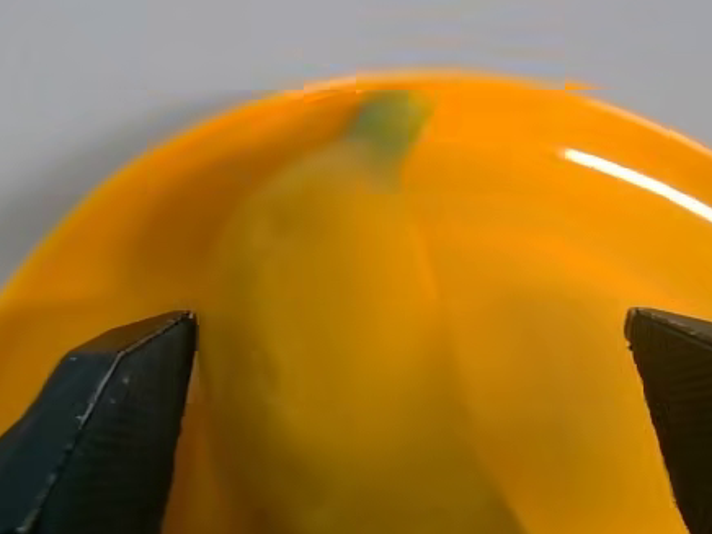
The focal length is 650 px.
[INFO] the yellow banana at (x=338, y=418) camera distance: 8.7 centimetres
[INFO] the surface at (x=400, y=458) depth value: 8.7 centimetres
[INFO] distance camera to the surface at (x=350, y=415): 8.7 centimetres
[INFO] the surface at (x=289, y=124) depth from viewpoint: 12.0 centimetres
